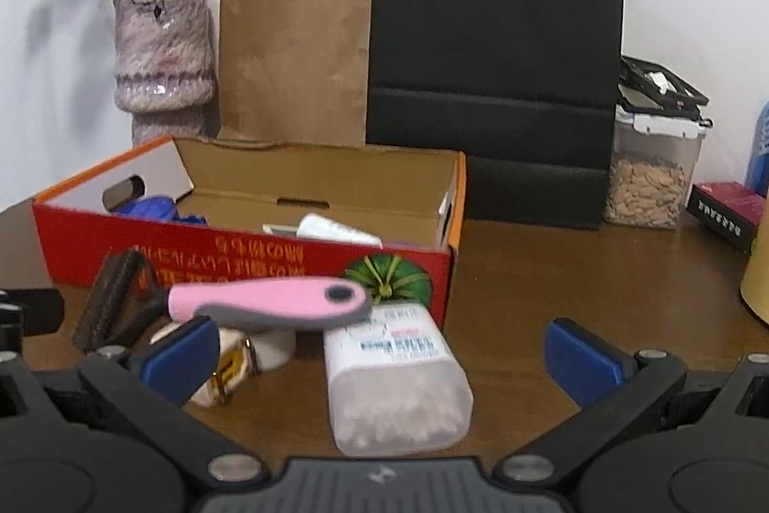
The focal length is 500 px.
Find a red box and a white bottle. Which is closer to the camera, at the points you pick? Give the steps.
Red box: pixel (402, 195), depth ≈ 50.8 cm
White bottle: pixel (399, 393), depth ≈ 21.3 cm
Depths: 21.3 < 50.8
Closer: white bottle
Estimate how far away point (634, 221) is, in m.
0.498
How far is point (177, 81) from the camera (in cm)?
54.7
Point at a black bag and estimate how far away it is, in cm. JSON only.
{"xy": [496, 8], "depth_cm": 45.3}
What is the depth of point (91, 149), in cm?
73.6
